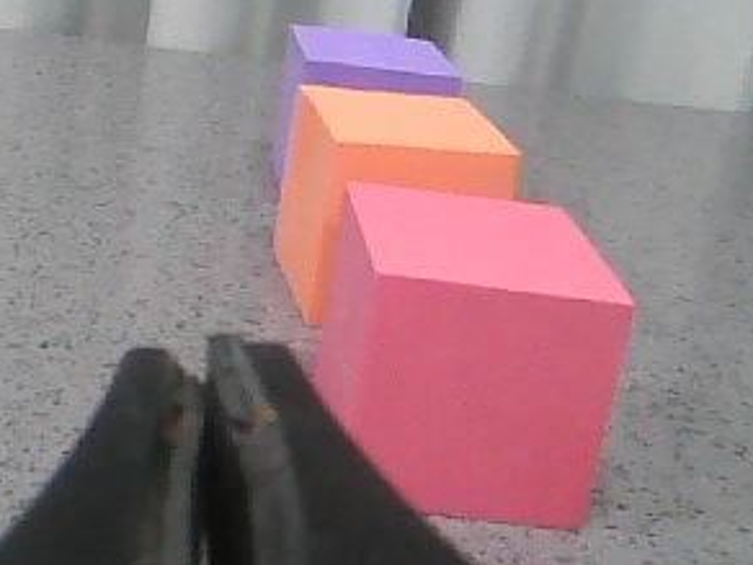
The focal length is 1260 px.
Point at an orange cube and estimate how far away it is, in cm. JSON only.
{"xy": [357, 135], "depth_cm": 37.8}
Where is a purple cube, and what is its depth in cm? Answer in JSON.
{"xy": [328, 55], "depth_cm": 48.5}
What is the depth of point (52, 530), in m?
0.086
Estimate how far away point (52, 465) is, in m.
0.302
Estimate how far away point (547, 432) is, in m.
0.295
